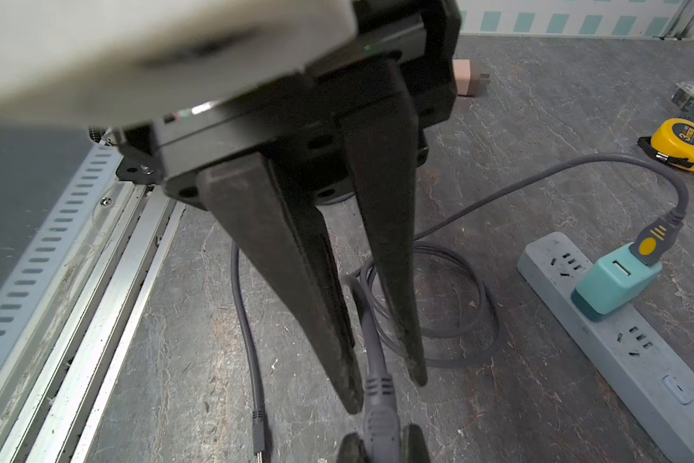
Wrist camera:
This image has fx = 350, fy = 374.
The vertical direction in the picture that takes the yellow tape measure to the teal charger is down.
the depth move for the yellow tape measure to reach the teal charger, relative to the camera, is closer
